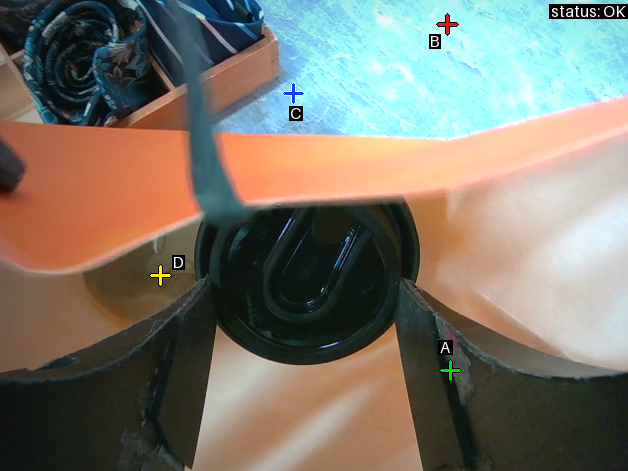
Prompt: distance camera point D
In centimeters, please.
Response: About 25.2 centimeters

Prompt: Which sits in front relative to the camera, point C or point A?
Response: Point A

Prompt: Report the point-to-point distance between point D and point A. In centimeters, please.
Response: About 20.9 centimeters

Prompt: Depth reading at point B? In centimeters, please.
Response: About 36.4 centimeters

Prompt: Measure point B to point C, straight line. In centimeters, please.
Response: About 16.7 centimeters

